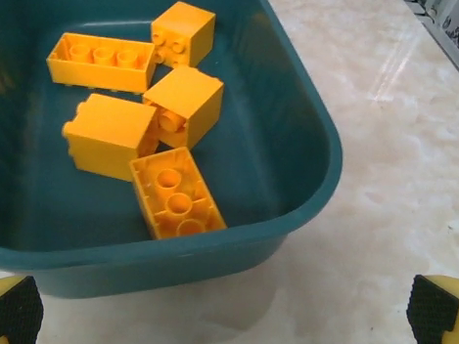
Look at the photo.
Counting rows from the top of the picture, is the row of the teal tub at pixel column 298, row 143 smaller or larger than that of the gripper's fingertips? Smaller.
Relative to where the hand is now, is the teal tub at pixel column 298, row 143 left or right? Right.
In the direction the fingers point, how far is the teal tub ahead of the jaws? 10.9 cm.
